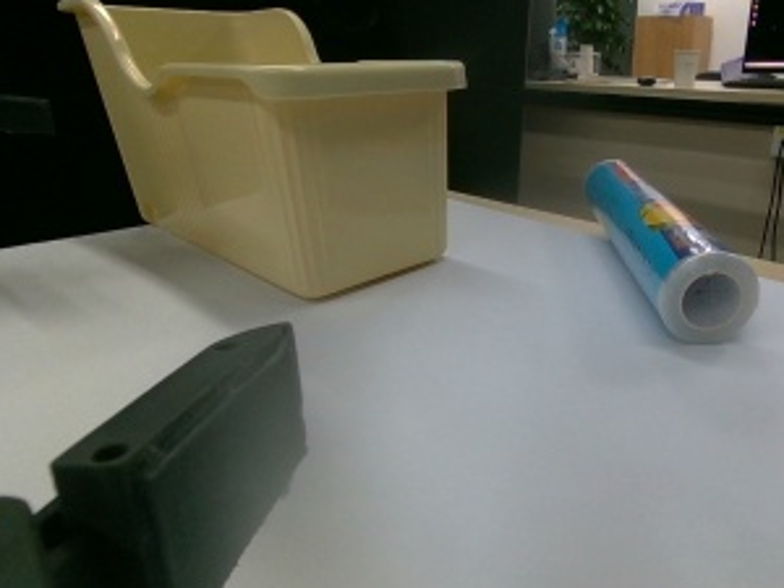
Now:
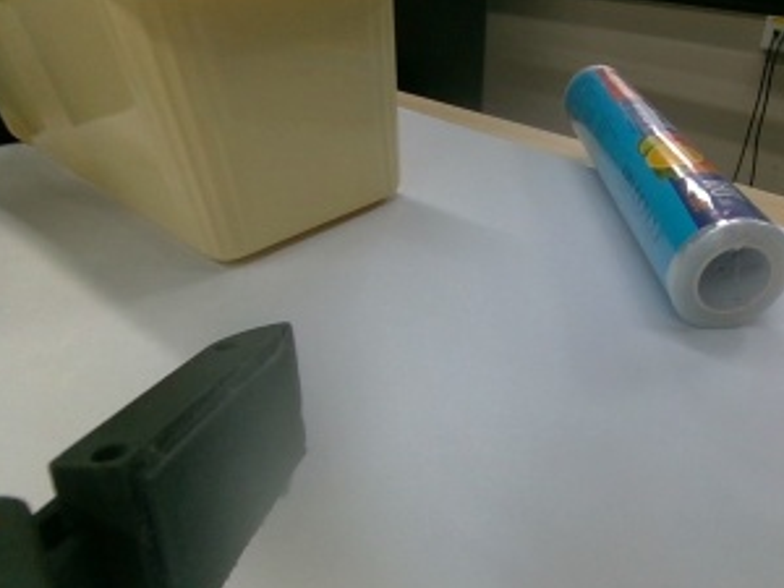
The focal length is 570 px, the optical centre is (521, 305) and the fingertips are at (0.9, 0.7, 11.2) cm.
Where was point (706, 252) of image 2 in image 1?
[686, 277]
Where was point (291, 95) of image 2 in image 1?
[371, 174]
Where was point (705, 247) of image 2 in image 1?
[684, 273]
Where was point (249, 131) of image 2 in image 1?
[339, 199]
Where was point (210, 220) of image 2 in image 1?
[303, 264]
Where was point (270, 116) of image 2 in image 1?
[355, 188]
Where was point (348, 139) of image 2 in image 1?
[410, 209]
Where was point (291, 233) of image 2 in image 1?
[362, 280]
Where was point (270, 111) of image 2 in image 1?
[355, 184]
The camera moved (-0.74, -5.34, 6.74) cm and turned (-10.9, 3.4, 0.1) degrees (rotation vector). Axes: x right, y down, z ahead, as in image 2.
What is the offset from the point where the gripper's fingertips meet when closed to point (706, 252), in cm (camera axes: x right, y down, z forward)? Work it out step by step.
Match in image 1: (686, 277)
Lens distortion: small
Without the rotation = (686, 277) rotated by (10.9, -3.4, -0.1) degrees = (654, 167)
Parallax in y = 167 - 252 = -85 px
Pixels from centre = 167 - 305 = -138 px
Depth = (focal length × move down - pixels from centre × move ahead) / parallax = (570 × (-5.34) - (-138) × 6.74) / (-85) = (-3043.8 - (-930.12)) / (-85) = -2113.68 / (-85) = 24.9 cm
Right of the camera = (x - centre x) × depth / focal length = (706 - 521) × 24.9 / 570 = 8.1 cm
Down from the camera = (y - centre y) × depth / focal length = (252 - 305) × 24.9 / 570 = -2.3 cm
From the fingertips = (right, down, depth) - fingertips = (8.1, -2.3, 24.9) - (0.9, 0.7, 11.2) = (7.2, -3.0, 13.7) cm
Between the fingers? no
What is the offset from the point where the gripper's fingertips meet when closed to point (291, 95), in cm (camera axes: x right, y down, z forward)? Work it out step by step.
Match in image 1: (371, 174)
Lens distortion: small
Without the rotation = (371, 174) rotated by (10.9, -3.4, -0.1) degrees = (322, 50)
Parallax in y = 50 - 95 = -45 px
Pixels from centre = 50 - 305 = -255 px
Depth = (focal length × move down - pixels from centre × move ahead) / parallax = (570 × (-5.34) - (-255) × 6.74) / (-45) = (-3043.8 - (-1718.7)) / (-45) = -1325.1 / (-45) = 29.4 cm
Right of the camera = (x - centre x) × depth / focal length = (291 - 521) × 29.4 / 570 = -11.9 cm
Down from the camera = (y - centre y) × depth / focal length = (95 - 305) × 29.4 / 570 = -10.8 cm
From the fingertips = (right, down, depth) - fingertips = (-11.9, -10.8, 29.4) - (0.9, 0.7, 11.2) = (-12.8, -11.5, 18.2) cm
Between the fingers? no
